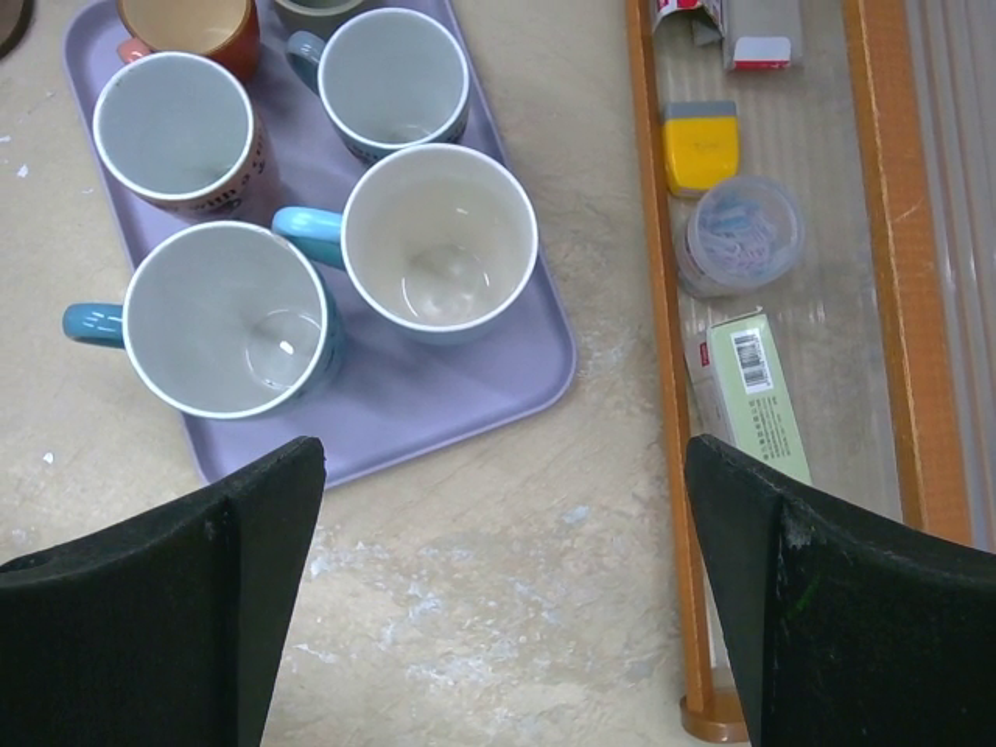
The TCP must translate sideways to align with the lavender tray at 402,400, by 2.3 in to the left.
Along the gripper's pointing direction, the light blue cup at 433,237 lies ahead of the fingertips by 7.5 in.
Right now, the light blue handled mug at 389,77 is 9.4 in from the gripper tips.
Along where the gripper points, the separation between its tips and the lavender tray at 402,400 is 5.1 in.
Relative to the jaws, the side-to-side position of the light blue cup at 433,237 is 1.6 in to the left.
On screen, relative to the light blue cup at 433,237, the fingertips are lower.
